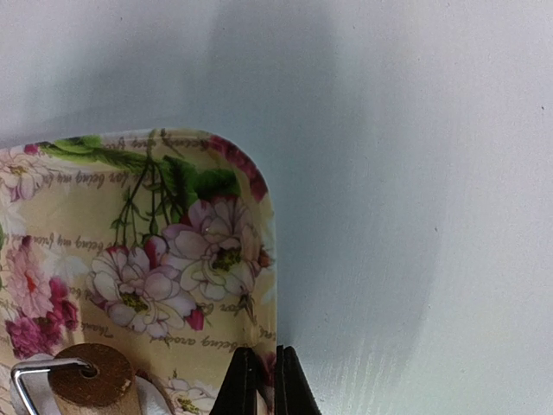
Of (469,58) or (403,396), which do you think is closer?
(469,58)

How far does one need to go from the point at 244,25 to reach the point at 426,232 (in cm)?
9.0

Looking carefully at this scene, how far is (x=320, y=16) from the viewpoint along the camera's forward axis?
0.267 feet

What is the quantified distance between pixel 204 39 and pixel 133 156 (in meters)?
0.044

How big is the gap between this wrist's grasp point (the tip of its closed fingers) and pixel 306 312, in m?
0.019

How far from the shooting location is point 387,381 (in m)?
0.100

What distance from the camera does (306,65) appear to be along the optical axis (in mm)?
84

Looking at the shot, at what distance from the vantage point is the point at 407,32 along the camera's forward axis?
3.18 inches

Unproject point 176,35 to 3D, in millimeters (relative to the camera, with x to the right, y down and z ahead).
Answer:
(-31, -56, 83)

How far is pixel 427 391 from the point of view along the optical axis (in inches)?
3.99

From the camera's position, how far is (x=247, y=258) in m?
0.089

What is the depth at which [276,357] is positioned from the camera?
78 millimetres

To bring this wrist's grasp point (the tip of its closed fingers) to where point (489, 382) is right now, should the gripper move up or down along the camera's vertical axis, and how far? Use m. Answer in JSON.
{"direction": "down", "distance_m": 0.035}

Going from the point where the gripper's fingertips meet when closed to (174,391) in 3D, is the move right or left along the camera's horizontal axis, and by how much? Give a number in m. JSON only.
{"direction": "left", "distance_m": 0.040}

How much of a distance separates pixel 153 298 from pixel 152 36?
0.088 metres

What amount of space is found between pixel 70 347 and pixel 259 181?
0.097 m

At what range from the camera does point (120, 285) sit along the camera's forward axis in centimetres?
9.2

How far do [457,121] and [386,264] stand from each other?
0.180ft

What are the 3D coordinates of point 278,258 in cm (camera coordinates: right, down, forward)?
(0.3, 1.6, 9.3)

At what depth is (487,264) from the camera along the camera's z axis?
0.302 ft

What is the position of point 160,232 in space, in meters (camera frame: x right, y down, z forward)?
(-0.035, 0.008, 0.089)

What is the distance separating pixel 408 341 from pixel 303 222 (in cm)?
6.3

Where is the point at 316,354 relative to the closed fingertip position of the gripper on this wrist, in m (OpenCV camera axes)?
(0.015, 0.002, 0.005)
